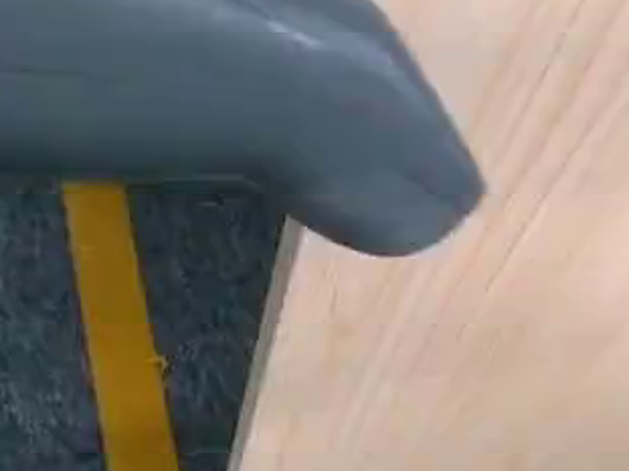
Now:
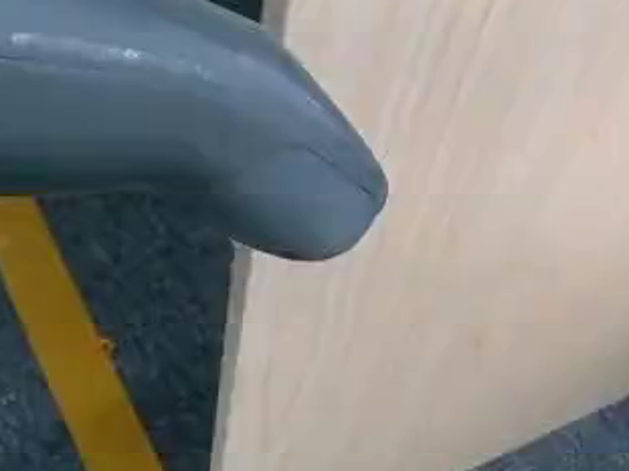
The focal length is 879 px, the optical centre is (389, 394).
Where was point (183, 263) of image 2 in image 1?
[254, 295]
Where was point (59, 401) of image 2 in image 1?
[101, 410]
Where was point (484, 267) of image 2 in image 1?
[526, 401]
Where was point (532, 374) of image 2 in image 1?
out of view
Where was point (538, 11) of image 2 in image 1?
[614, 183]
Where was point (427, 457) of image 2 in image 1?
out of view
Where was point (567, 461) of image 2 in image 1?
out of view
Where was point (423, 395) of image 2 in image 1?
out of view
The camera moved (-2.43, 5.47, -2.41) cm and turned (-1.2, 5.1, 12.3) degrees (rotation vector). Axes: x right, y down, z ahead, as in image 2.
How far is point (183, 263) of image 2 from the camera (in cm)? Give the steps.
In image 1: (254, 295)
Lens distortion: small
With the camera's turn undone = (254, 295) rotated by (1.2, -5.1, -12.3) degrees = (152, 315)
Parallax in y = 315 − 263 = 52 px
Pixels from centre = 315 − 394 = -79 px
Depth = (focal length × move down − pixels from centre × move ahead) ÷ parallax = (879 × 5.47 − (-79) × (-2.41)) ÷ 52 = (4808.13 − 190.39) ÷ 52 = 4617.74 ÷ 52 = 88.8 cm
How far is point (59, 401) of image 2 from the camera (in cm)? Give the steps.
In image 1: (101, 410)
Lens distortion: small
With the camera's turn undone = (101, 410) rotated by (1.2, -5.1, -12.3) degrees = (21, 463)
Parallax in y = 463 − 401 = 62 px
Pixels from centre = 463 − 394 = 69 px
Depth = (focal length × move down − pixels from centre × move ahead) ÷ parallax = (879 × 5.47 − 69 × (-2.41)) ÷ 62 = (4808.13 − (-166.29)) ÷ 62 = 4974.42 ÷ 62 = 80.2 cm
